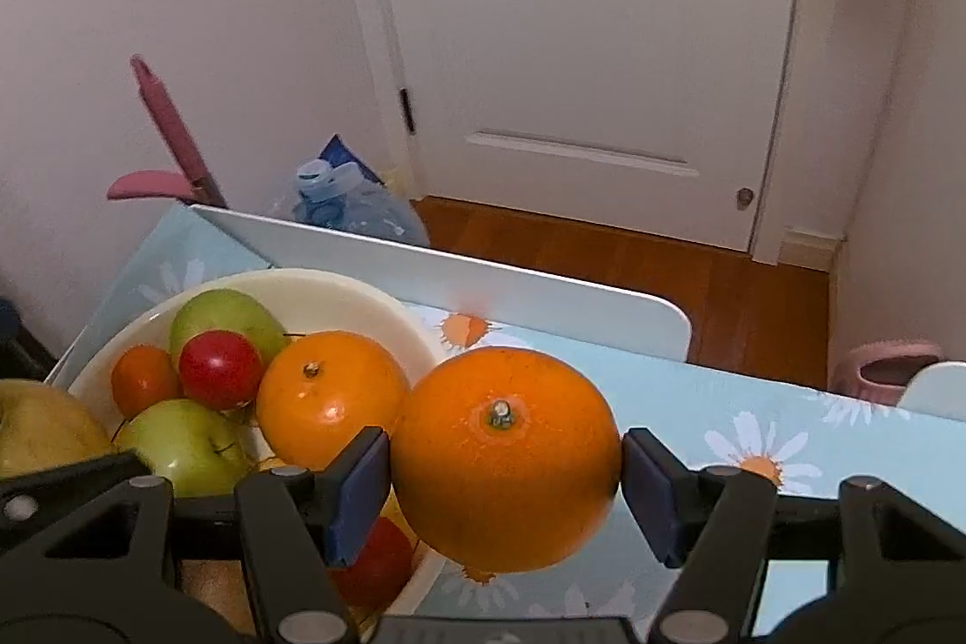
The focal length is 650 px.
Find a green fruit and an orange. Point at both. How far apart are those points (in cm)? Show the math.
Green fruit: at (232, 311), depth ≈ 26.6 cm
Orange: at (503, 448), depth ≈ 12.0 cm
Gap across the image ≈ 11.8 cm
Depth gap = 26.6 - 12.0 = 14.6 cm
Total distance = sqrt(gap across the image^2 + depth gap^2) = sqrt(11.8^2 + 14.6^2) = 18.8 cm
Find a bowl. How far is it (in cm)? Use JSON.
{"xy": [305, 298], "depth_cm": 30.0}
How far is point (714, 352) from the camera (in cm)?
122.0
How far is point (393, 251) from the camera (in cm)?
30.3
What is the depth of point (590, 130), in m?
1.276
